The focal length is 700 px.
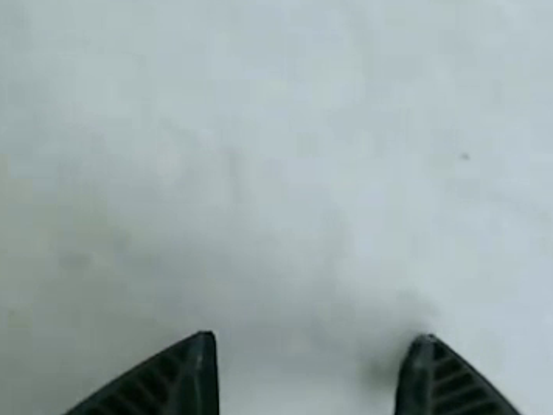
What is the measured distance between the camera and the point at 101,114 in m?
0.109

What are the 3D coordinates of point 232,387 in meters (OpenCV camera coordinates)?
(-0.008, 0.031, 0.120)

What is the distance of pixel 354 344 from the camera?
11.7 centimetres

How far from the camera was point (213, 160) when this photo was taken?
0.110 m

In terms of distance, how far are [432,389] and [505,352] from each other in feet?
0.065

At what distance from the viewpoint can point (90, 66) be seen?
0.351 feet

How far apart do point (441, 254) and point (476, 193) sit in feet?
0.036

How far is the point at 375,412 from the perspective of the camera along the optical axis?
0.395 feet

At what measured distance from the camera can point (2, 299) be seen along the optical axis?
117 mm

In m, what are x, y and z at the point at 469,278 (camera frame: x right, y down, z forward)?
(0.031, 0.012, 0.114)

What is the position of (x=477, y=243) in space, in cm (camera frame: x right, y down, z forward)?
(3.2, 0.6, 11.3)

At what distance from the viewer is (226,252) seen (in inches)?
4.48

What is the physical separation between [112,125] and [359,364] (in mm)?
57

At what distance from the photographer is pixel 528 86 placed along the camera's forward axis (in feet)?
0.349

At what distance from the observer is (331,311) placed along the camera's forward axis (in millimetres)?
116

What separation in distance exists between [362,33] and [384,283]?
0.129 ft
